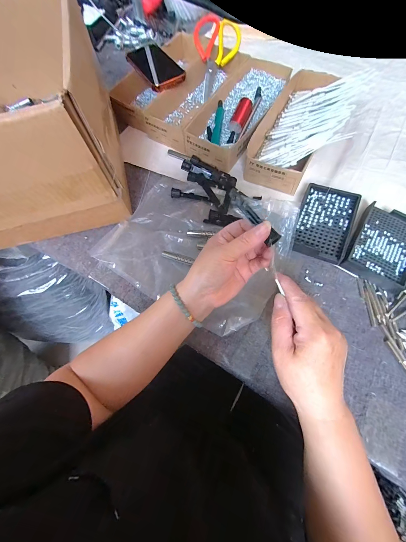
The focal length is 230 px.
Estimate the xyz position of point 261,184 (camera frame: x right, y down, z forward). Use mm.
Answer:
(112, -168, 449)

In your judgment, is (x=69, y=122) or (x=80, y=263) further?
(x=80, y=263)

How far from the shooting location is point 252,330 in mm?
340

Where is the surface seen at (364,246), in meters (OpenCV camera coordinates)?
(0.258, -0.040, 0.371)

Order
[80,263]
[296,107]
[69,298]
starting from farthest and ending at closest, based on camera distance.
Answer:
[69,298], [296,107], [80,263]

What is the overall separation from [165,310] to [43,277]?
0.461 metres

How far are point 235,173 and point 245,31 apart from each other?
0.518 m

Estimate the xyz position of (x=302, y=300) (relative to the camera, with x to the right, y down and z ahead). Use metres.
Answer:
(0.095, 0.028, 0.221)

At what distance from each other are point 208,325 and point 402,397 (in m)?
0.269

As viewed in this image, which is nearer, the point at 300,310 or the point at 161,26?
the point at 300,310

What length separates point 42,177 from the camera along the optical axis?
0.964ft

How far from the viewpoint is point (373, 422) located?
293 millimetres

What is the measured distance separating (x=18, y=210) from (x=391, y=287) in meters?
0.560

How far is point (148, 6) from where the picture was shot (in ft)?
2.320

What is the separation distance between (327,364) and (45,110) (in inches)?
14.08

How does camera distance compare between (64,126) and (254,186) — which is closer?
(64,126)

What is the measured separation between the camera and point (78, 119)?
0.252 m

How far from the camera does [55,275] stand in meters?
0.593

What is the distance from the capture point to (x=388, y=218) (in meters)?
0.390

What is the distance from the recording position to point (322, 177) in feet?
1.496

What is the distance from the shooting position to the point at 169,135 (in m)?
0.481

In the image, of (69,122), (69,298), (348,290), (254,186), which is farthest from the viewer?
(69,298)

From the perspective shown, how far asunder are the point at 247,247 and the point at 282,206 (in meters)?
0.171
